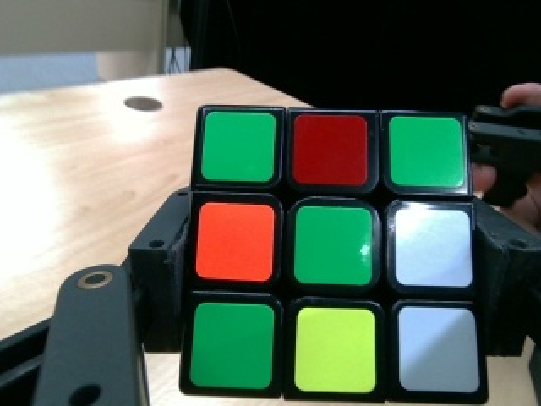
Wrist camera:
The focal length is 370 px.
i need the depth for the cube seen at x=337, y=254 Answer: 78 millimetres
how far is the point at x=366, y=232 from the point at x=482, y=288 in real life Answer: 26 millimetres
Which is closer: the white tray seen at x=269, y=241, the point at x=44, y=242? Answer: No white tray in view, so I can't say.
